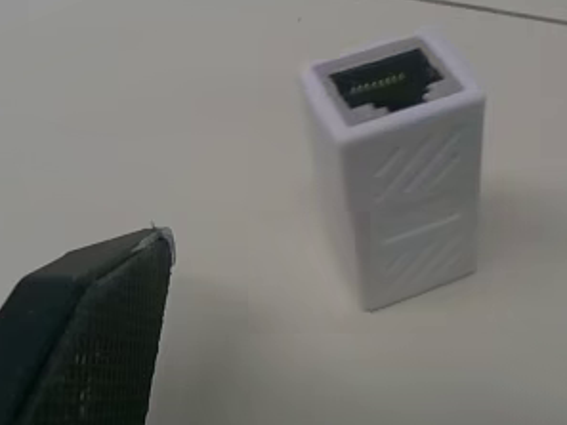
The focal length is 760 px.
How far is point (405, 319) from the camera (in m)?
0.11
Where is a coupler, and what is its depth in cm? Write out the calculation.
Pixel: (398, 170)
Edge pixels: (339, 187), (481, 148)
Size in the image = sqrt((481 - 339)^2 + (187 - 148)^2) = 147 px
Real size ≈ 1.9 cm
Distance from the camera = focal length * real size / size in the image = 760 * 1.9 / 147 = 9.8 cm
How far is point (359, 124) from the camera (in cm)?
9.2
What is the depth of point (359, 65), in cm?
10.0
